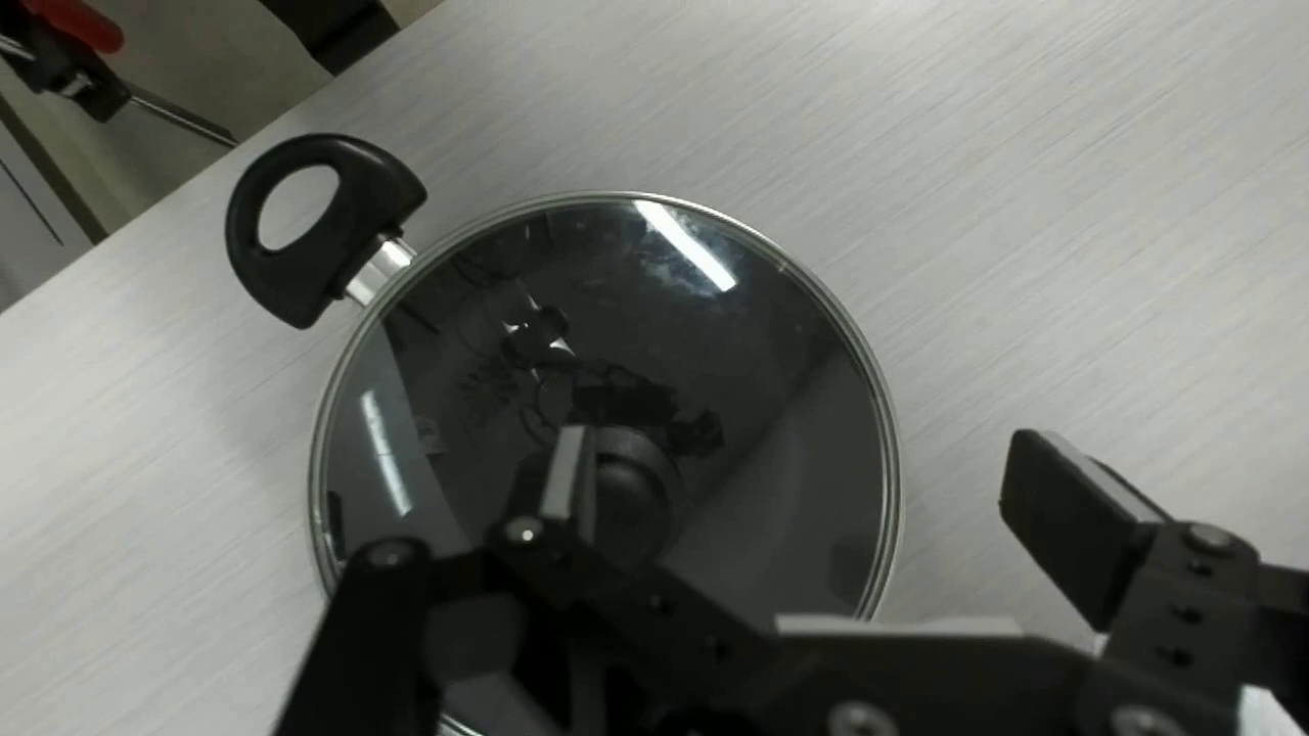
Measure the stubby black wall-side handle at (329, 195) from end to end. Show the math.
Physical size ≈ 7.9 cm
Endpoints: (244, 286), (375, 146)
Size in the image = √((375 − 244)² + (286 − 146)²) = 192 px
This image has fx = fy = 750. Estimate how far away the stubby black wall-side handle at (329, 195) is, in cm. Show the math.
Distance = focal length × physical size ÷ size in the image = 750 × 7.9 ÷ 192 = 30.9 cm
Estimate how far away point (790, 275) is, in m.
0.31
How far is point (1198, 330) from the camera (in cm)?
43.2
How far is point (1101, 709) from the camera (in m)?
0.07
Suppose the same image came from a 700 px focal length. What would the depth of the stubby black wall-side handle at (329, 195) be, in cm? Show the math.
Distance = focal length × physical size ÷ size in the image = 700 × 7.9 ÷ 192 = 28.8 cm
